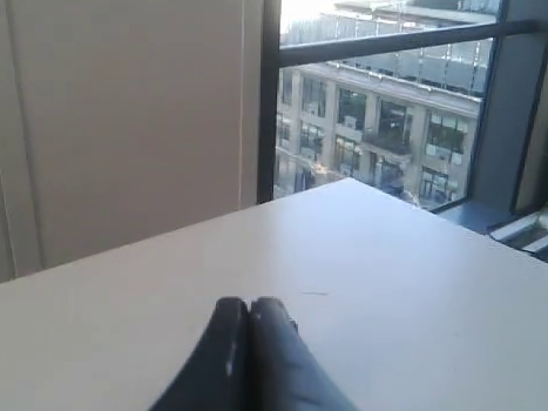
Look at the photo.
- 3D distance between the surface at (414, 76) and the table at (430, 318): 2.0 metres.
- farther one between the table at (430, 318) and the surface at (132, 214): The surface at (132, 214).
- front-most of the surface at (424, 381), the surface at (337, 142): The surface at (424, 381).
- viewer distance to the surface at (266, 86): 1.3 metres.
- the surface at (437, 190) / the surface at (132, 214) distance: 1.9 metres.
